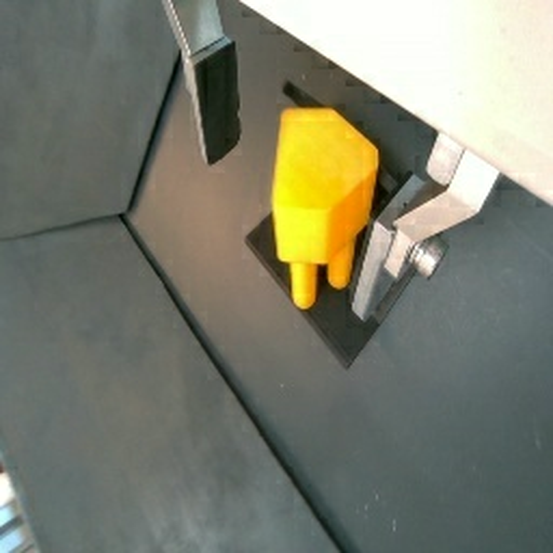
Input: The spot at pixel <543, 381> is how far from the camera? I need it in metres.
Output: About 0.225 metres.
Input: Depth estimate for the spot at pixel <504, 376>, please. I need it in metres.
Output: Somewhere near 0.237 metres.
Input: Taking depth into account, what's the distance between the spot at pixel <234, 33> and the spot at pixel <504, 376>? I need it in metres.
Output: It comes to 0.317 metres.
